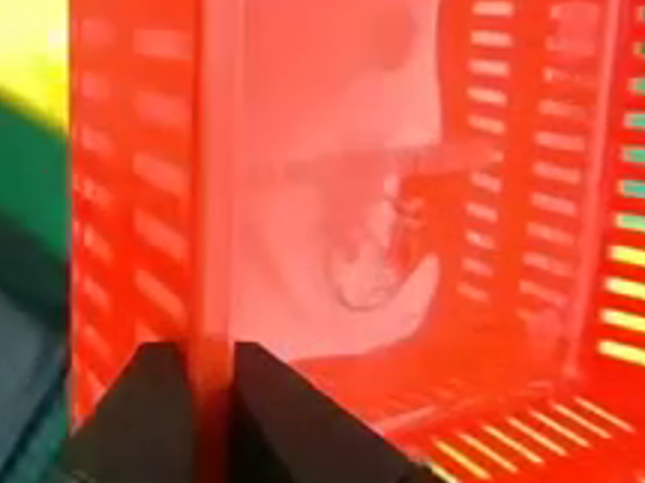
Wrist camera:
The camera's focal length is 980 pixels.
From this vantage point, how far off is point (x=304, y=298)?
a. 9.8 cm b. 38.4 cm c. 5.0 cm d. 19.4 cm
d
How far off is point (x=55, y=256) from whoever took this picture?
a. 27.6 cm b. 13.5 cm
a
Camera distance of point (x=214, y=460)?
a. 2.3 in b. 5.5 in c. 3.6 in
c
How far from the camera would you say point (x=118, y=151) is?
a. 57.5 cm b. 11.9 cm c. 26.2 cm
b
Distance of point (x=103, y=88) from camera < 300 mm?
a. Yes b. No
a
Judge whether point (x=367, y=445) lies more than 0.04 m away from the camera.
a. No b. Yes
b
